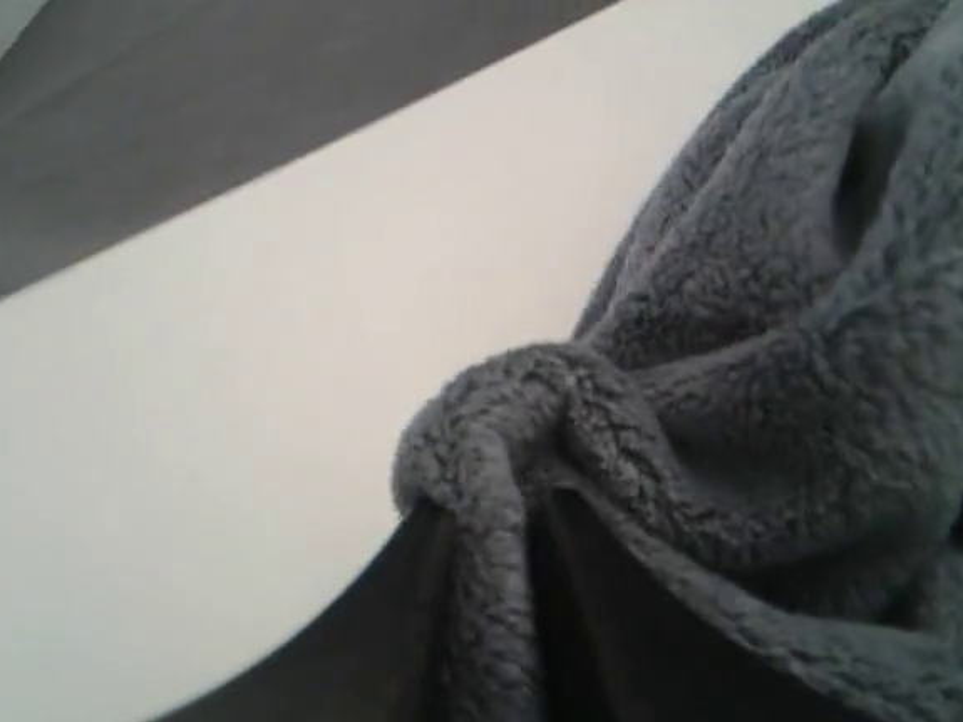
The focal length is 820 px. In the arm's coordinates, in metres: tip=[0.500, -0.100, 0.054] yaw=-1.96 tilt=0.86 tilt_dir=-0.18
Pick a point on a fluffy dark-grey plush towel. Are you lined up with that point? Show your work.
Fluffy dark-grey plush towel: pixel (786, 392)
Spot straight below the gripper: (502, 584)
Offset right in the image ≈ 0.042 m
Offset up in the image ≈ 0.025 m
Image right, in the arm's axes = (cos(yaw), sin(yaw)) = (cos(-1.96), sin(-1.96)) = (-0.379, -0.925)
Image up, in the arm's axes = (-sin(yaw), cos(yaw)) = (0.925, -0.379)
Move = offset right × image right + offset up × image up = 0.042 × (-0.379, -0.925) + 0.025 × (0.925, -0.379) = (0.007, -0.048) m
Target = tip + move = (0.500, -0.100) + (0.007, -0.048) = (0.507, -0.148) m
Length of the move = √(0.007² + (-0.048)²) = 0.049 m
Lined up (within 0.02 m)? 0.049 ≥ 0.02, so no
